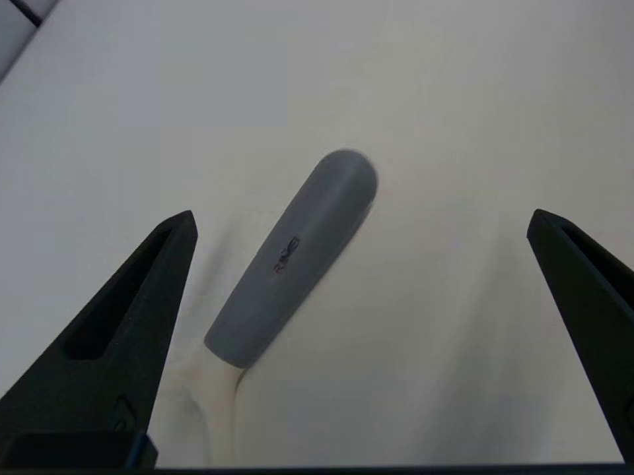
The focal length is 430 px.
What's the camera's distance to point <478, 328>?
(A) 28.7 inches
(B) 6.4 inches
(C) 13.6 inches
B
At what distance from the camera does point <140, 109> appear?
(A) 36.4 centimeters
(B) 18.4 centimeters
B
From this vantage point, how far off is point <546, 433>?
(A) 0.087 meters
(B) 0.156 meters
B
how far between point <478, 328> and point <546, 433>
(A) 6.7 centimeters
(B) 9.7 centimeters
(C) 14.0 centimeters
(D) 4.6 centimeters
D
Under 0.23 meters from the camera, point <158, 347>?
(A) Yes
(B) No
A
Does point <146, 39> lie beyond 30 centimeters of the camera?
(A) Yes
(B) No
B
